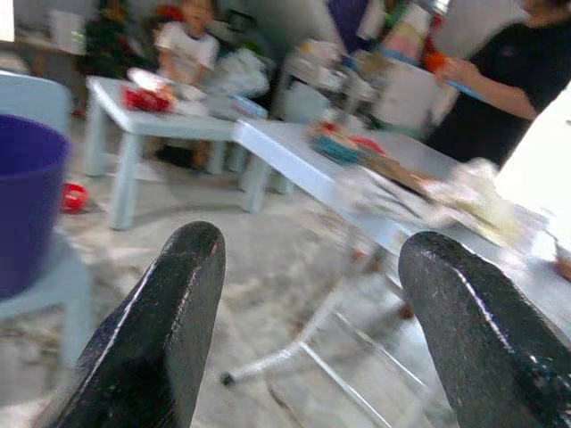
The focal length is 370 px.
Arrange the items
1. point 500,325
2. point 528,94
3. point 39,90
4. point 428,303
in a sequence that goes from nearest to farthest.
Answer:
point 500,325
point 428,303
point 39,90
point 528,94

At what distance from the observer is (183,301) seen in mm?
65

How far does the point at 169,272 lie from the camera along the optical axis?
0.071 metres

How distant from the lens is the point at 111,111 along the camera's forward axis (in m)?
1.336

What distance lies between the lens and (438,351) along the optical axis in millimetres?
80

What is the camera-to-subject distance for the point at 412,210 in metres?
0.535

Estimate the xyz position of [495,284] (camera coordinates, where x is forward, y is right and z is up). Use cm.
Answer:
(7.0, 4.0, -1.4)

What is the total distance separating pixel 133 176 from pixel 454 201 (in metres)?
1.144

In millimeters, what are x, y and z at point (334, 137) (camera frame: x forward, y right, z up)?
(658, 84, 133)

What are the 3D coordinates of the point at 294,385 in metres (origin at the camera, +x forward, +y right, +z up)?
(1.088, 0.022, -0.525)

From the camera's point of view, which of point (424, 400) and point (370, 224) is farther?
point (424, 400)

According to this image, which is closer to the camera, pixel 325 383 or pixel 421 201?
pixel 421 201

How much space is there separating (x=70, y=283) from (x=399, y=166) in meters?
0.769

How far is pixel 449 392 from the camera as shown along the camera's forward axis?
0.075 metres

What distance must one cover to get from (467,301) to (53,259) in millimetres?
991

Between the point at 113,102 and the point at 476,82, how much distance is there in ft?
4.222

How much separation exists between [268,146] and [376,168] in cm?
19.3

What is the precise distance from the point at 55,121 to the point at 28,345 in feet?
1.900

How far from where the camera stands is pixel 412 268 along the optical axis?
9.5cm

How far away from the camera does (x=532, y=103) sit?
44.39 inches

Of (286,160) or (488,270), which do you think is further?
(286,160)

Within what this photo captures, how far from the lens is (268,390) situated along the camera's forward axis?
1.046 metres

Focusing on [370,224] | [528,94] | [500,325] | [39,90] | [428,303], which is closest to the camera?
[500,325]
